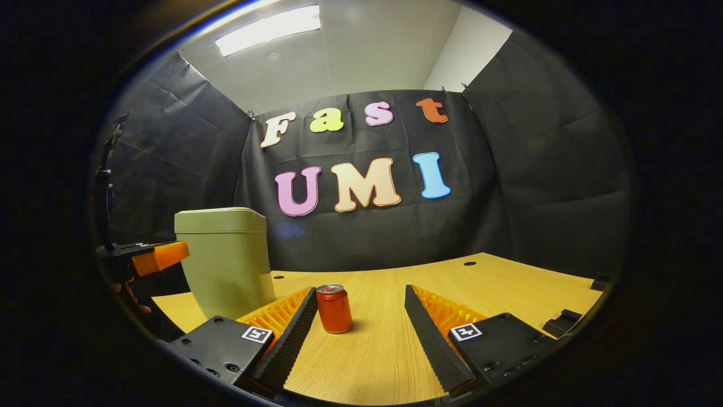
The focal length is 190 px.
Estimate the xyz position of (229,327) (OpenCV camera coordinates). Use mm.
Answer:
(-72, 66, 66)

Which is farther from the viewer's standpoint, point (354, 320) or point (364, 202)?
point (364, 202)

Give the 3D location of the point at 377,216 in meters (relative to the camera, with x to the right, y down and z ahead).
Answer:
(0.088, -0.033, 0.928)

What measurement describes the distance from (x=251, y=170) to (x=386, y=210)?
88.8cm

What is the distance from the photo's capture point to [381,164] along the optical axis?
3.134 feet

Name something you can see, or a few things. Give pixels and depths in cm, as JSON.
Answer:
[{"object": "can", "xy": [334, 308], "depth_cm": 30.6}]

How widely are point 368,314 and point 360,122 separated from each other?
1.150 m

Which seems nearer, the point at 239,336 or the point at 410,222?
the point at 239,336

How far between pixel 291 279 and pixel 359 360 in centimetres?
62.2

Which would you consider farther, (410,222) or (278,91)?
(278,91)

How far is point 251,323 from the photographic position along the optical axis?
84mm

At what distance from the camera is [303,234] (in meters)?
0.967

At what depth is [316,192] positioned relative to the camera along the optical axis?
3.222 ft

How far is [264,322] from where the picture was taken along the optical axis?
89 millimetres

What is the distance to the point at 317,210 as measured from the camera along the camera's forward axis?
97.0 centimetres

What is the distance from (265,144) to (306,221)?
0.675m

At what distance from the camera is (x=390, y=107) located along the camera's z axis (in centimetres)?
102.3

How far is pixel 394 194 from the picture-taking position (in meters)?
0.929
